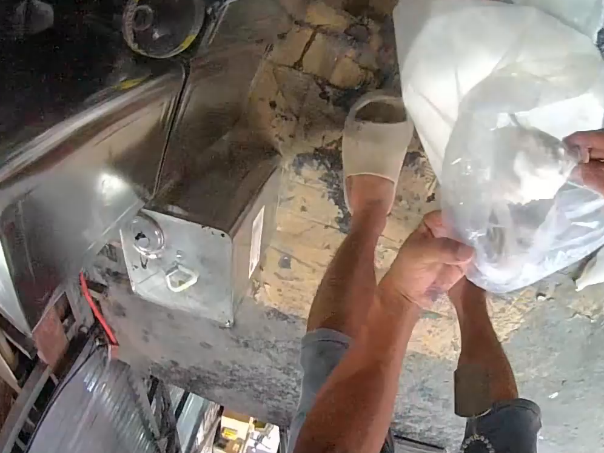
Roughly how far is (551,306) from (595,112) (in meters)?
0.635

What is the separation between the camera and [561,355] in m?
0.934

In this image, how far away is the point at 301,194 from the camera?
0.833 m

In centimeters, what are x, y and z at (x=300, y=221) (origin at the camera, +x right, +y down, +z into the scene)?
(-0.5, -1.2, 87.6)

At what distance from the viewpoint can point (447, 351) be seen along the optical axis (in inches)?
39.93

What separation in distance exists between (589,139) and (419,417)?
1294 millimetres

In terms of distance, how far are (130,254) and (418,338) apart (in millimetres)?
808

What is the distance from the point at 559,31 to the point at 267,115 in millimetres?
571

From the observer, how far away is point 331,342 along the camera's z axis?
482mm

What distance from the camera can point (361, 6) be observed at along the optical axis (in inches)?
22.46

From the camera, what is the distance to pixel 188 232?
0.596 meters

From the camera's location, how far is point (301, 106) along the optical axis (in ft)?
2.385

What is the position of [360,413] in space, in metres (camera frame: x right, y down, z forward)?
(0.053, 0.192, 0.347)

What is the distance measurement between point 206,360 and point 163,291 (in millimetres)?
779

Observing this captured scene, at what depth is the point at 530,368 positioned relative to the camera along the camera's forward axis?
1.001 meters

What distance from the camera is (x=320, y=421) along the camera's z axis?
35.1 centimetres

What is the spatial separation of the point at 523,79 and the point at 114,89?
46.4cm

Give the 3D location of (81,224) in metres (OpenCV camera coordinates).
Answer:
(-0.710, -0.016, 1.037)
